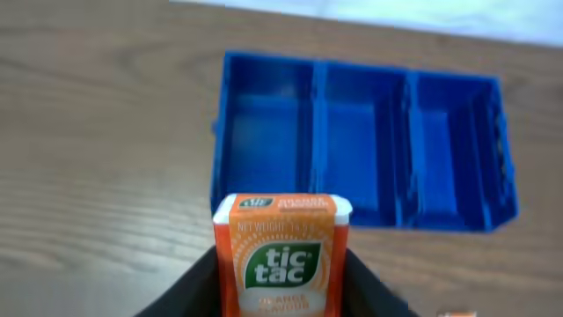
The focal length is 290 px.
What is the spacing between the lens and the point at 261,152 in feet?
1.13

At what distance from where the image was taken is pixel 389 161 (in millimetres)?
322

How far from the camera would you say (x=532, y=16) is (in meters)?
0.37

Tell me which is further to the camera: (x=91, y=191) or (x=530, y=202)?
(x=530, y=202)

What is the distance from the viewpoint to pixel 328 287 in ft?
0.25

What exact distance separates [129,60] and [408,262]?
1.381 ft

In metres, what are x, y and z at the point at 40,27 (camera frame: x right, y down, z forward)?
(-0.297, -0.166, 0.357)

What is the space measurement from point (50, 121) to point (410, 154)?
1.315ft

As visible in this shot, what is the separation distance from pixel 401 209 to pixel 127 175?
0.30m

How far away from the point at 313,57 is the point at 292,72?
0.329 ft

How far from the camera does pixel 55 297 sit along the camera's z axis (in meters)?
0.29

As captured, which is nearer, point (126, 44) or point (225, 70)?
point (225, 70)

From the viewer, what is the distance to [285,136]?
35.2 cm

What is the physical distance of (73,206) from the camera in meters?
0.31

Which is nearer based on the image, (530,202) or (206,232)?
(206,232)

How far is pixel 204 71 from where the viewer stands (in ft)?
1.20

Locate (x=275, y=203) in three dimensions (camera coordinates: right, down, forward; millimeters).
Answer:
(0, 11, 72)

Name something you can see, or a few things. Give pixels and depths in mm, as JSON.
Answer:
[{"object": "blue three-compartment tray", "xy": [220, 132], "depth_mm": 262}, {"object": "orange candy box", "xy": [281, 246], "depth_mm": 71}]
